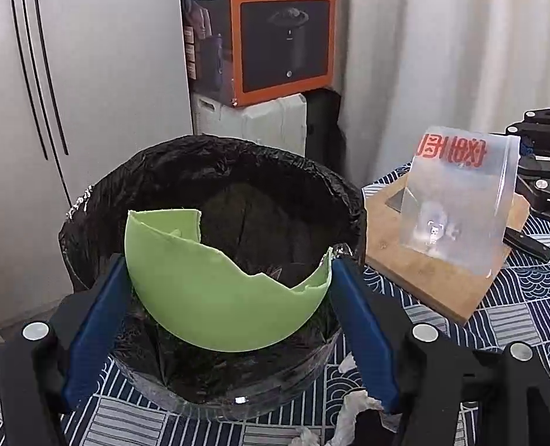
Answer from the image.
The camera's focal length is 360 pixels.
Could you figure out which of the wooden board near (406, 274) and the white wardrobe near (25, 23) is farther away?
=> That's the white wardrobe.
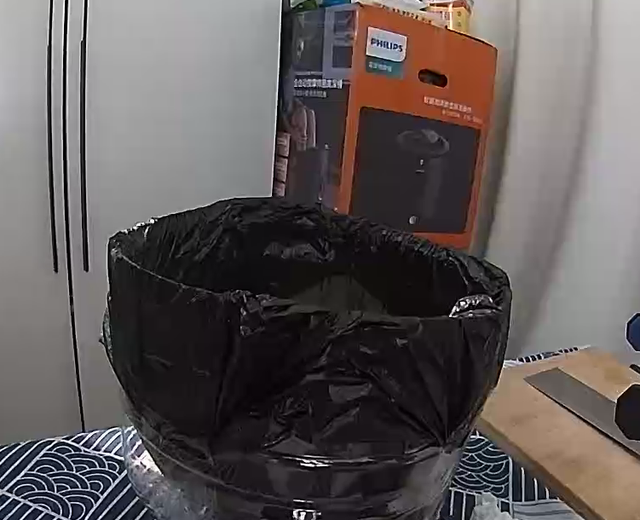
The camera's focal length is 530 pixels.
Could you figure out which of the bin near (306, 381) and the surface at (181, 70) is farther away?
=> That's the surface at (181, 70).
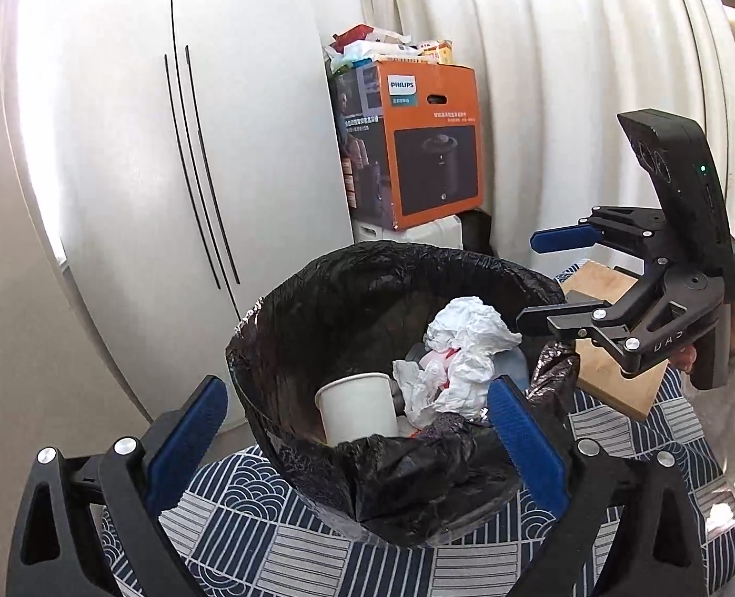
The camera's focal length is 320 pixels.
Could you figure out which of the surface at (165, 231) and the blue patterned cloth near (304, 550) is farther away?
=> That's the surface at (165, 231).
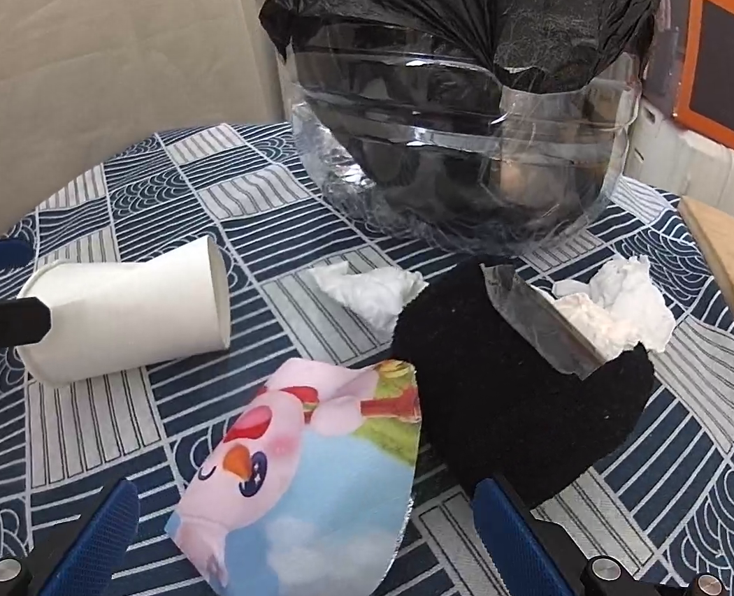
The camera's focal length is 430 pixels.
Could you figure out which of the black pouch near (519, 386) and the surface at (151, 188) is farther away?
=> That's the surface at (151, 188).
